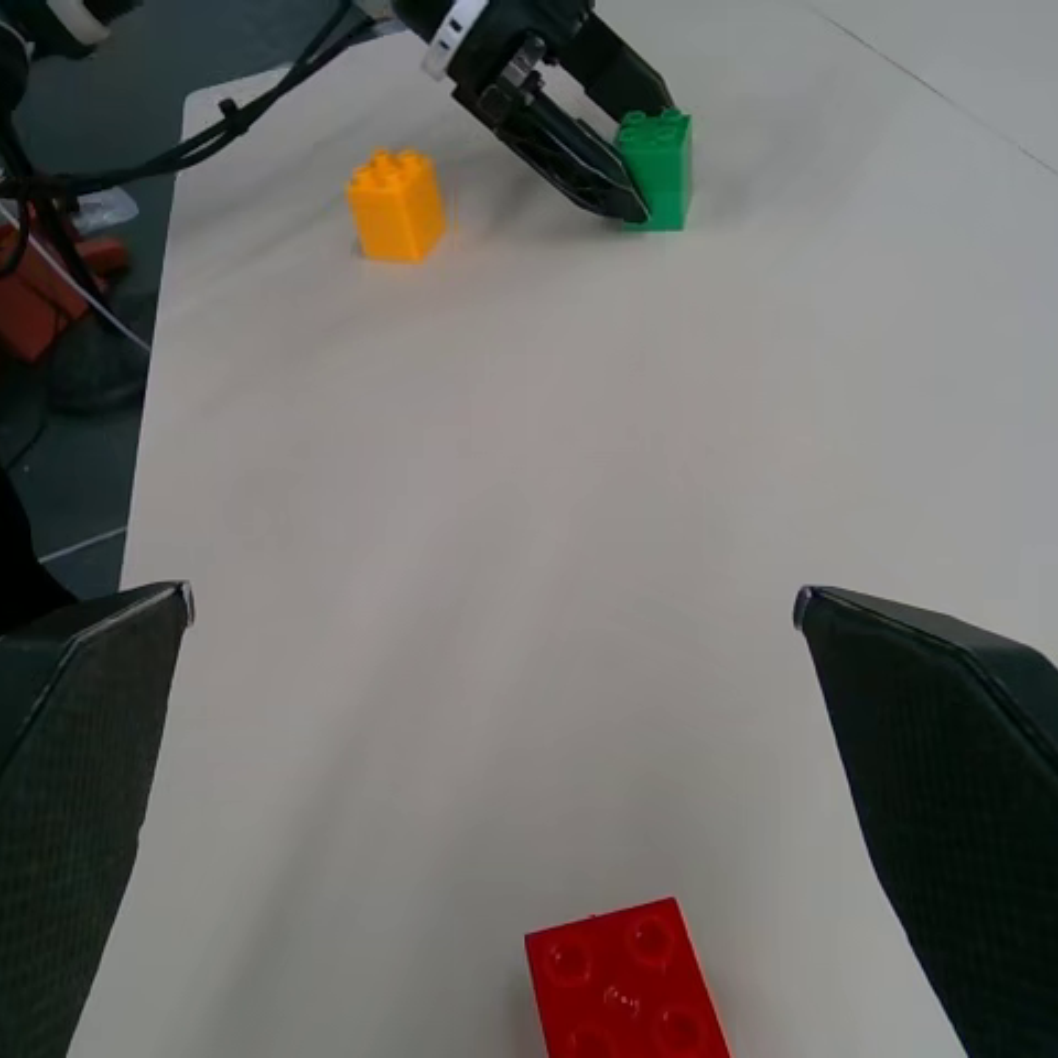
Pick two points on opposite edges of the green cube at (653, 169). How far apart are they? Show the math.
Physical size ≈ 4.6 cm
Endpoints: (653, 115), (653, 230)
Size in the image = 230 − 115 = 115 px
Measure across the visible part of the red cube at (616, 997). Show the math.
Physical size ≈ 3.0 cm
Endpoints: (538, 1016), (703, 976)
Size in the image = √((703 − 538)² + (1016 − 976)²) = 170 px
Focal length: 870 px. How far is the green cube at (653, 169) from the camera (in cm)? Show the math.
Distance = focal length × physical size ÷ size in the image = 870 × 4.6 ÷ 115 = 34.8 cm
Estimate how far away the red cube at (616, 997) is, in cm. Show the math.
Distance = focal length × physical size ÷ size in the image = 870 × 3.0 ÷ 170 = 15.4 cm
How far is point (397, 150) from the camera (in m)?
0.483
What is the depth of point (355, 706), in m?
0.247
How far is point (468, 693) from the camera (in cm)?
24.2
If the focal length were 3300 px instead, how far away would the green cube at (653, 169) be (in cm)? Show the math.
Distance = focal length × physical size ÷ size in the image = 3300 × 4.6 ÷ 115 = 132.0 cm
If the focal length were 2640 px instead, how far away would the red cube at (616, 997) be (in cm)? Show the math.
Distance = focal length × physical size ÷ size in the image = 2640 × 3.0 ÷ 170 = 46.6 cm
